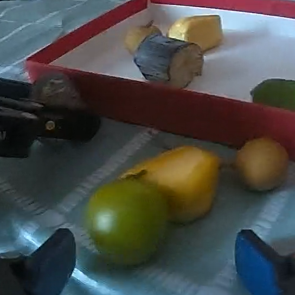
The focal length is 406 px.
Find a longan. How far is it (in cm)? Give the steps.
Pixel: (261, 164)
Opposite edges: (246, 143), (279, 186)
Size in pixels = sqrt((279 - 246)**2 + (186 - 143)**2) = 54 px
Real size ~ 2.7 cm
Distance from the camera = focal length * real size / size in pixels = 406 * 2.7 / 54 = 20.3 cm
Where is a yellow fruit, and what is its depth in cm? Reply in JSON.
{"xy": [184, 177], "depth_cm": 17.9}
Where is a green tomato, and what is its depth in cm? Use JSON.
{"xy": [125, 220], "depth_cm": 15.5}
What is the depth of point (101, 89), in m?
0.255
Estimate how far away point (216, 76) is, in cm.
30.0
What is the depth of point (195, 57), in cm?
28.3
